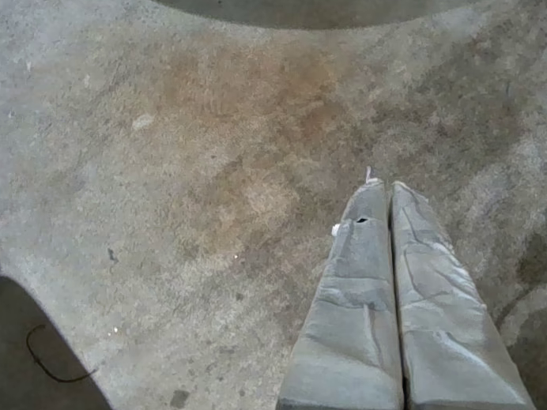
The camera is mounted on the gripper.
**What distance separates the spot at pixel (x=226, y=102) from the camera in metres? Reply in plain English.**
It's about 0.647m away.

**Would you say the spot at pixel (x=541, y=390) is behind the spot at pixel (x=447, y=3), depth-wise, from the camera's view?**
No.

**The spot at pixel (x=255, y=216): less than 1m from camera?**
Yes.

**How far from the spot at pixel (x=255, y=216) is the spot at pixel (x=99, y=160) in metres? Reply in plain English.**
Estimated: 0.209m.

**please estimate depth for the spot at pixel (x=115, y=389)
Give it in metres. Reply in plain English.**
Approximately 0.610m.

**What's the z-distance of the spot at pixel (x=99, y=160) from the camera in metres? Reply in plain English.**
Estimated at 0.662m.

